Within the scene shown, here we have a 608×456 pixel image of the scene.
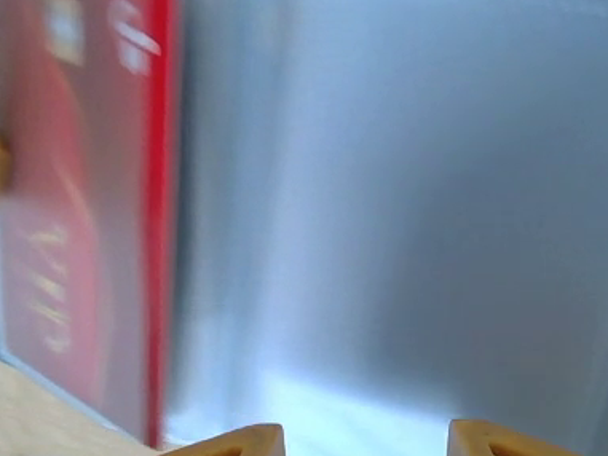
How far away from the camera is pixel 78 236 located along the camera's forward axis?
0.126 m

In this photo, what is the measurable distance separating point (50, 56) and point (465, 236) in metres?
0.079

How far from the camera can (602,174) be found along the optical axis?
0.275 ft

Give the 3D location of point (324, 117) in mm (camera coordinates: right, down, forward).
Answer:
(4, -18, 102)

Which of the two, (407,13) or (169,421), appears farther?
(169,421)

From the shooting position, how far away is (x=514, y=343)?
3.85 inches

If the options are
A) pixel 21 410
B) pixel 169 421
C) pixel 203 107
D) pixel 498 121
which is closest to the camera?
pixel 498 121

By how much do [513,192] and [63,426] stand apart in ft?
0.427

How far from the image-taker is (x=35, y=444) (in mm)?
173

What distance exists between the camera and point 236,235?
118mm

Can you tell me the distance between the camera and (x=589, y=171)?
0.278 ft

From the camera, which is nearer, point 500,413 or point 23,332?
point 500,413

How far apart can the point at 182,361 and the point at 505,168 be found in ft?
0.254

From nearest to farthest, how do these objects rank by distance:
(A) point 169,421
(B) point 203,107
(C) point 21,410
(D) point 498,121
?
(D) point 498,121 < (B) point 203,107 < (A) point 169,421 < (C) point 21,410

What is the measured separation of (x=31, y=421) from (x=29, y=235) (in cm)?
6.3

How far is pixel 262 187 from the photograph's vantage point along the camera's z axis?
11.1 centimetres

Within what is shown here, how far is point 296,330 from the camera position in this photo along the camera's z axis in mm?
117

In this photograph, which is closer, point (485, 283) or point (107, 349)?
point (485, 283)

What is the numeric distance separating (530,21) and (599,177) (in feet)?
0.078

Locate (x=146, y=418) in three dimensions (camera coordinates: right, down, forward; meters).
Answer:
(-0.031, 0.038, 0.130)

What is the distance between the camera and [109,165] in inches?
4.54

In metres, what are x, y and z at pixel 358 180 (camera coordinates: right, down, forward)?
(0.009, -0.008, 0.102)

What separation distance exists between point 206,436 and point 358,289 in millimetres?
53
